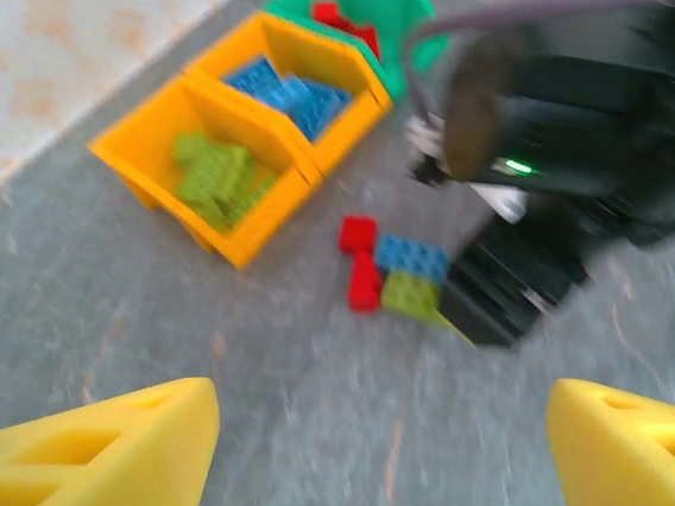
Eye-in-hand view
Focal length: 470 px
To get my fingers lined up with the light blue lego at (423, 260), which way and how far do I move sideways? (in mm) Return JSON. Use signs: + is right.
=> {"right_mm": 38}
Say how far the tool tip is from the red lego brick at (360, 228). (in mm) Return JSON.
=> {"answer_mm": 343}
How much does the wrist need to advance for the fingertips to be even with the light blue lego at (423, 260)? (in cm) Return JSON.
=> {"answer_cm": 29.0}
